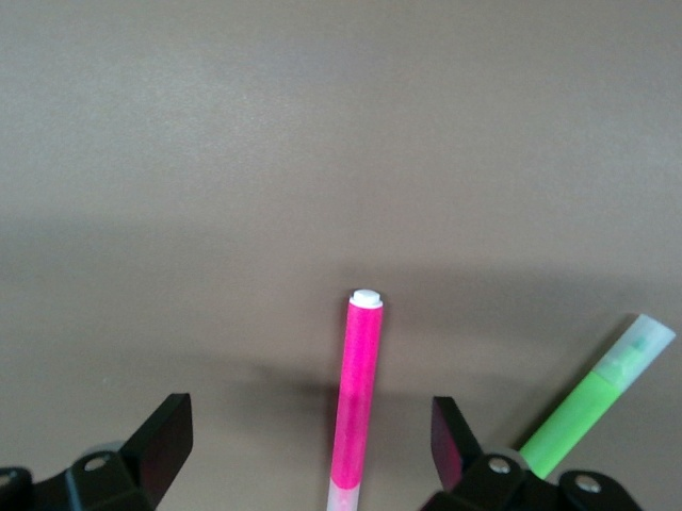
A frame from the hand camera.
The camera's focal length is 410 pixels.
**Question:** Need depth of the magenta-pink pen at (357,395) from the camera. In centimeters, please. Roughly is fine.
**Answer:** 19

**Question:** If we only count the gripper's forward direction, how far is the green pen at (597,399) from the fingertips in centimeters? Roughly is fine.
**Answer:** 2

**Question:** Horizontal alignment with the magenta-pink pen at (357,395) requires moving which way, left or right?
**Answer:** right

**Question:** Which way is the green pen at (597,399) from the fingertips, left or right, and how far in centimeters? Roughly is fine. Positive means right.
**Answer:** 13

